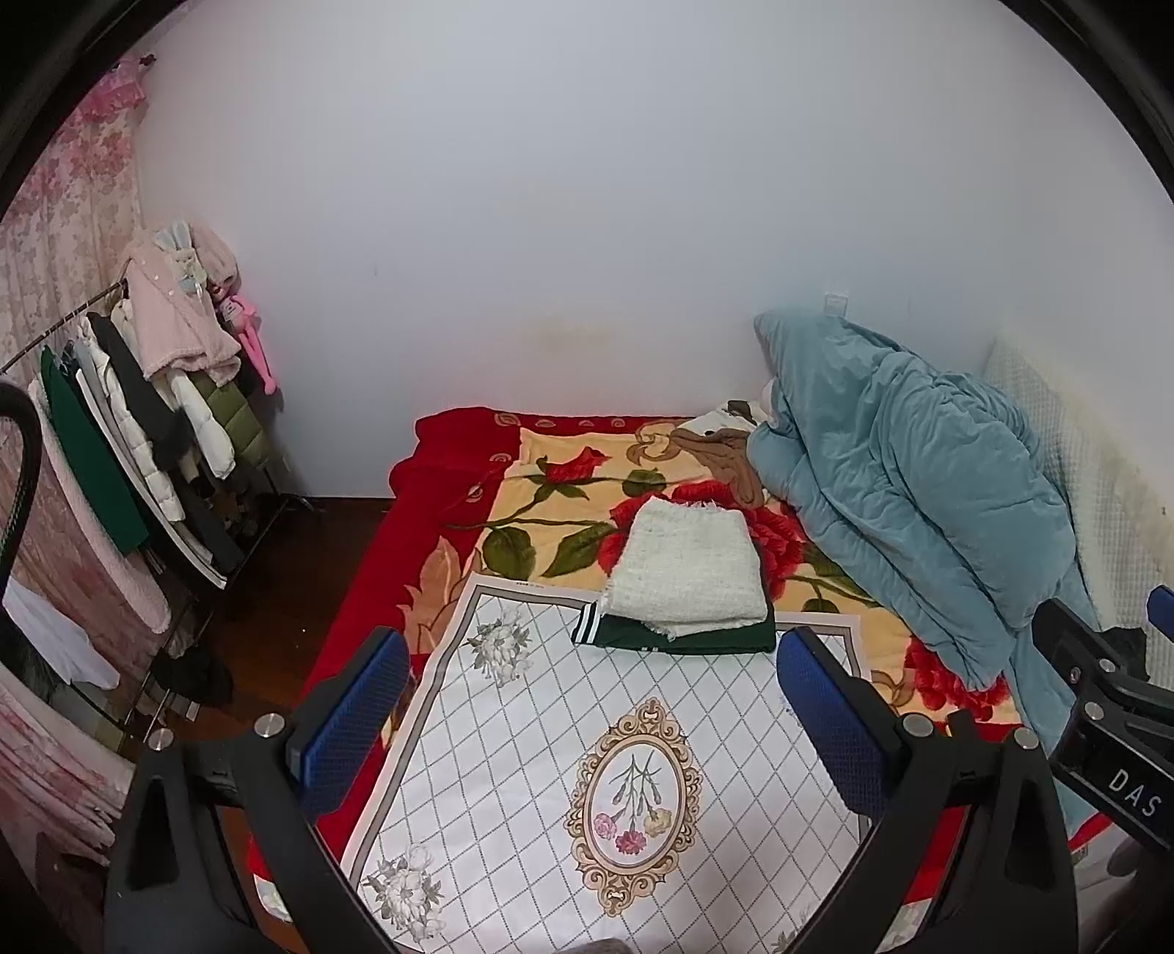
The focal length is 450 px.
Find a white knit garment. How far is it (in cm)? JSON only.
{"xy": [687, 574], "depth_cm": 78.2}
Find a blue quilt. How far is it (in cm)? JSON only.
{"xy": [907, 468], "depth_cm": 79.8}
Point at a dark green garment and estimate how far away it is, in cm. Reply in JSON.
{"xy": [621, 634], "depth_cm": 80.0}
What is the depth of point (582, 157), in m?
0.901
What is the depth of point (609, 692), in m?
0.737
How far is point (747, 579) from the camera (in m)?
0.774
